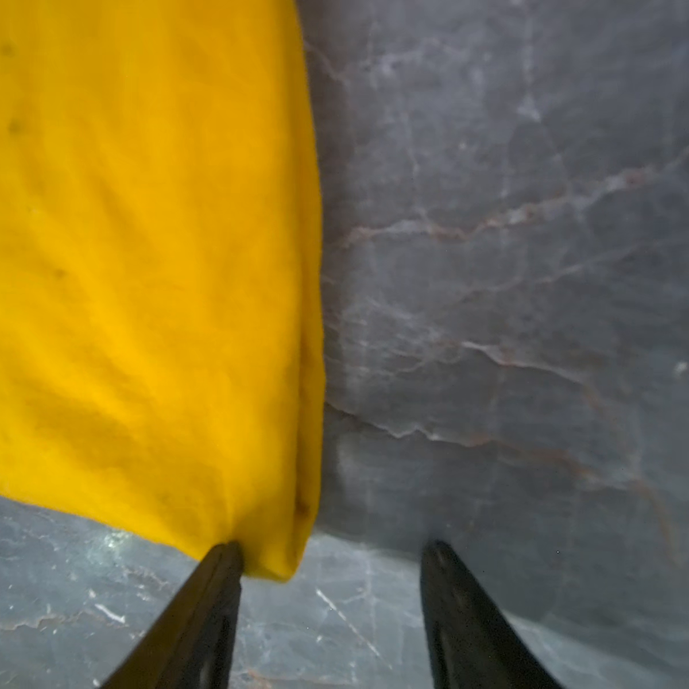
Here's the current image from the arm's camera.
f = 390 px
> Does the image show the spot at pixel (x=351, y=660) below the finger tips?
yes
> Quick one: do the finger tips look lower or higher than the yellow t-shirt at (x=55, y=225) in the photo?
lower
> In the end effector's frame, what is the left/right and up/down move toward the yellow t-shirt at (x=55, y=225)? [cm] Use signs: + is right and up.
(-6, 7)
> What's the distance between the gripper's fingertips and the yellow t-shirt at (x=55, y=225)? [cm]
10
